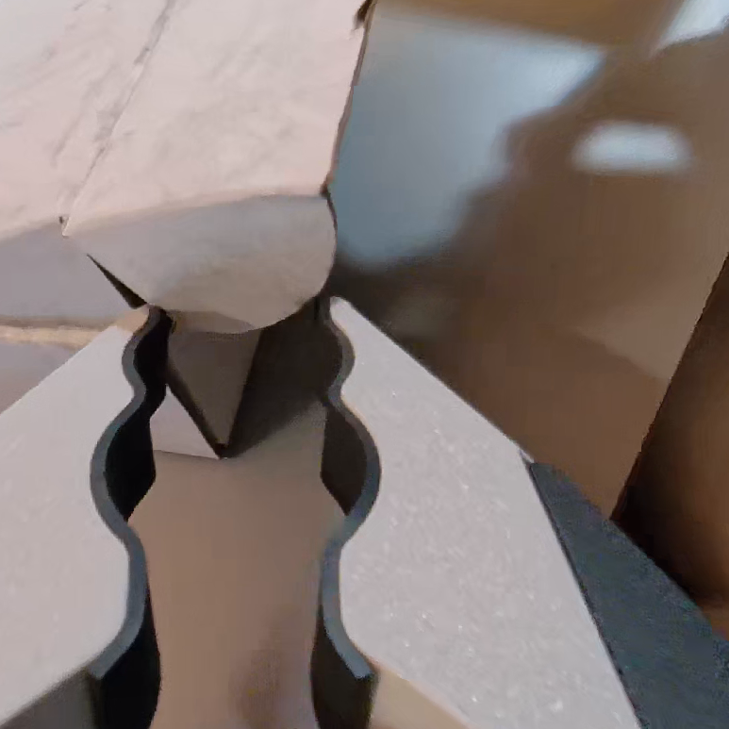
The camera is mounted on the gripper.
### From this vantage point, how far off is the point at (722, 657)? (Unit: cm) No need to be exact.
8 centimeters, roughly.

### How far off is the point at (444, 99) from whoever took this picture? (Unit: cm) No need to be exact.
I'd say 26 centimeters.

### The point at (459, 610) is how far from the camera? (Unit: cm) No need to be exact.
Roughly 8 centimeters from the viewpoint.

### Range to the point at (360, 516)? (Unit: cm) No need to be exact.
Its depth is about 9 centimeters.

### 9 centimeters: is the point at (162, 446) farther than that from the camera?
yes

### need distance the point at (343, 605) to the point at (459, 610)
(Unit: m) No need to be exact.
They're about 0.01 meters apart.

